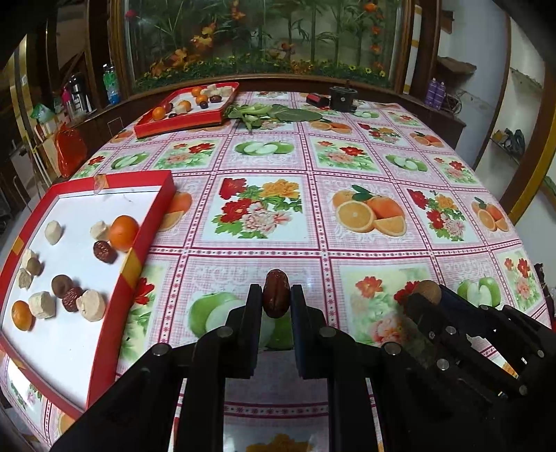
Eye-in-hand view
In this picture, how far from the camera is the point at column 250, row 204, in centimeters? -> Around 21.9 centimeters.
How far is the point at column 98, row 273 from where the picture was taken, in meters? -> It's about 0.150 meters away.
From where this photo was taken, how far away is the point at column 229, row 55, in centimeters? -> I'd estimate 91.8 centimeters.
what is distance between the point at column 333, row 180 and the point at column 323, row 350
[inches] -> Looks like 8.5 inches.
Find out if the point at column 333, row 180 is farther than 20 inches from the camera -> no
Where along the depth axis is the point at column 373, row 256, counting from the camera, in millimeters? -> Depth: 180 millimeters.
